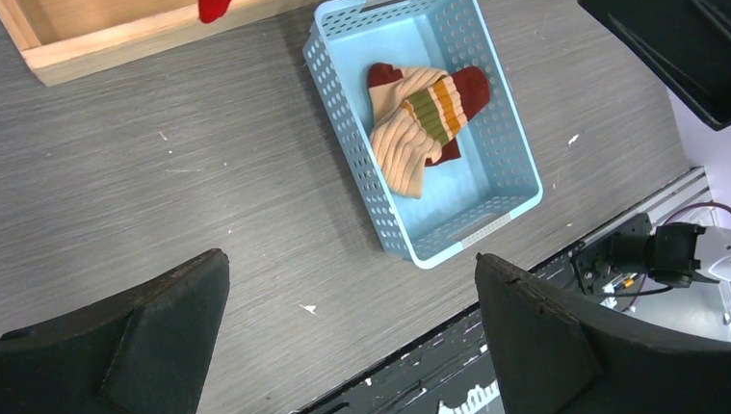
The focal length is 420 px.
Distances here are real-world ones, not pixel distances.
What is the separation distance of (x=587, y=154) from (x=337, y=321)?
1.626 ft

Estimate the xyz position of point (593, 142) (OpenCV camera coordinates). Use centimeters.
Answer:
(38.1, -10.7, 69.8)

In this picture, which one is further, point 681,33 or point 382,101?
point 382,101

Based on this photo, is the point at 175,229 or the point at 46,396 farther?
the point at 175,229

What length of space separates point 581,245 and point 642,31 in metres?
0.579

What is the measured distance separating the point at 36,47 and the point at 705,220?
3.508 ft

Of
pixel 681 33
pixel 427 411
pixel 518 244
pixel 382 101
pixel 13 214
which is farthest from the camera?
pixel 518 244

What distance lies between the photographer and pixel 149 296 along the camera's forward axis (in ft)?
0.317

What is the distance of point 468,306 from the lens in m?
0.577

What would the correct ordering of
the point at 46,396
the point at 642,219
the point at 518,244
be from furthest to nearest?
the point at 642,219
the point at 518,244
the point at 46,396

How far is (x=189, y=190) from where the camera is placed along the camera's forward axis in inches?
16.96

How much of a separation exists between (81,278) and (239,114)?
22.6 cm

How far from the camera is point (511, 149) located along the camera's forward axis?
1.763ft

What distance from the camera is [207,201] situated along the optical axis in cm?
43.8

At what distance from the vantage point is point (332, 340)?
19.36 inches

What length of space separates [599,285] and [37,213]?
75.6 centimetres

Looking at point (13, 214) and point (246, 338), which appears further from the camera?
point (246, 338)

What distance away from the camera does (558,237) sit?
0.654 metres

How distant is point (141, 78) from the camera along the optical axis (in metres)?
0.415

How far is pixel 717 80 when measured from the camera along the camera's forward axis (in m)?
0.164

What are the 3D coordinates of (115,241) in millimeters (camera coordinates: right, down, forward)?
(-246, 33, 401)

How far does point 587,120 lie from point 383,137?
42.4cm

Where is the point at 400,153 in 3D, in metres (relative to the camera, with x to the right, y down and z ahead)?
(0.038, -0.058, 0.455)
